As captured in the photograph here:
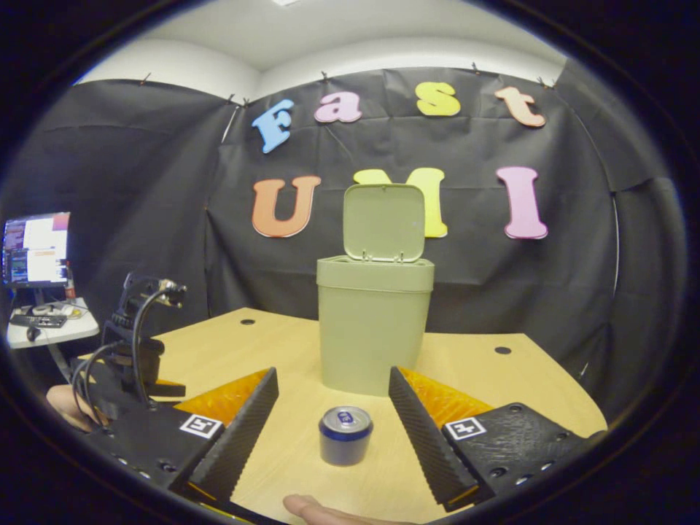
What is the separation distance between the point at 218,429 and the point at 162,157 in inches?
50.95

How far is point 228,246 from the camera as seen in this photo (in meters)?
0.98

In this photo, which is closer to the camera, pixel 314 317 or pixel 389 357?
pixel 389 357

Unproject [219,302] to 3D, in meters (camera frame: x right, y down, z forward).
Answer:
(-0.659, 0.230, 1.036)

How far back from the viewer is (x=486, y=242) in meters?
0.70

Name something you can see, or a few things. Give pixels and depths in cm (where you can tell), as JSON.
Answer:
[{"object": "monitor", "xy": [35, 249]}, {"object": "blue pop can", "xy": [345, 436], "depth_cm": 18.0}, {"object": "olive green bin", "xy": [373, 320], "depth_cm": 37.1}]

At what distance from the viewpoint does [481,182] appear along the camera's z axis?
70.6cm

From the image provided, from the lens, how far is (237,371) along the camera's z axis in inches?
17.93

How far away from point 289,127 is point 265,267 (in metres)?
0.79

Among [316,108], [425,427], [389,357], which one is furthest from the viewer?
[316,108]

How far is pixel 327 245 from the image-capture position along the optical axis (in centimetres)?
90.4

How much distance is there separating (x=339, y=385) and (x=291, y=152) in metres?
1.05

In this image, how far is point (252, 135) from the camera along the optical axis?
3.266 ft

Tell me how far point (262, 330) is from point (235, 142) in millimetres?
1092

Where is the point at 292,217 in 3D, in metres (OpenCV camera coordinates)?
(-0.237, -0.213, 0.936)

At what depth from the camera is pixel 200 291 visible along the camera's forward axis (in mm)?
955

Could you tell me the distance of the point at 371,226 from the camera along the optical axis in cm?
54.3

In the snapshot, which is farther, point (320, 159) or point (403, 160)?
point (320, 159)
